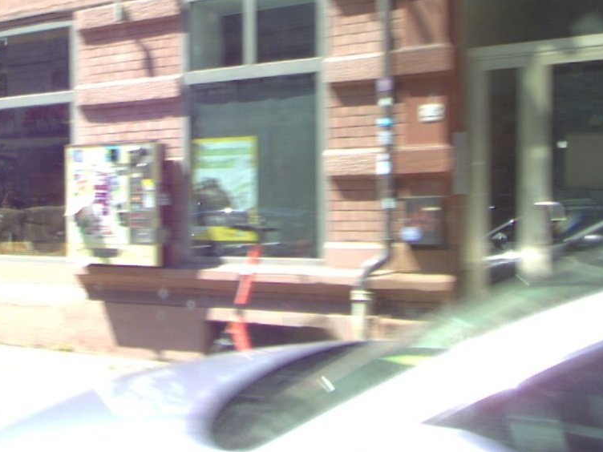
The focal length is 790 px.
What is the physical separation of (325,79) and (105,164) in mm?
1991

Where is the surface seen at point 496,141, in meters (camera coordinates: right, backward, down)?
(1.36, -6.11, -0.59)

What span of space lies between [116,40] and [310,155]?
6.94ft

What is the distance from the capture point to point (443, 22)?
7.45 m

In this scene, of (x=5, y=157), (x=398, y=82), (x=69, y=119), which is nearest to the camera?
(x=398, y=82)

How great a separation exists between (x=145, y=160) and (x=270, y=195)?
122 cm

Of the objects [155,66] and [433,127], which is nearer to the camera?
[433,127]

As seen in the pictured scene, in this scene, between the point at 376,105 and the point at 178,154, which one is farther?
the point at 178,154

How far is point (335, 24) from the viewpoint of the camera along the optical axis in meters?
6.30

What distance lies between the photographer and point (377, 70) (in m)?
6.03

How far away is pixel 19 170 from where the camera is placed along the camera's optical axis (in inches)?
559

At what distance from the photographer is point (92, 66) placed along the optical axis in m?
7.10

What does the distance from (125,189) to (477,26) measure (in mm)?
4439

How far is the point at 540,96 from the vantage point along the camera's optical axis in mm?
14590

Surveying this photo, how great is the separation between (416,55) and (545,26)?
770 cm

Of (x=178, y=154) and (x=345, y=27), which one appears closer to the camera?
(x=345, y=27)

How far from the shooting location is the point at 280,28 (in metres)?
6.39

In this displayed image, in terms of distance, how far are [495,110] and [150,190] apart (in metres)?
2.86

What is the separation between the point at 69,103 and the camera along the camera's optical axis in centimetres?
713

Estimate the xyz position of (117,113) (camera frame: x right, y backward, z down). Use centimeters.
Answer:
(-167, -701, -99)

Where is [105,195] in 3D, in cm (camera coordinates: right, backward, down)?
(-170, -670, -26)

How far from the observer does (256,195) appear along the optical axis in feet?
21.6

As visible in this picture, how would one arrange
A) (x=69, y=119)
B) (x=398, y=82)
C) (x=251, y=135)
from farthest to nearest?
(x=69, y=119), (x=251, y=135), (x=398, y=82)
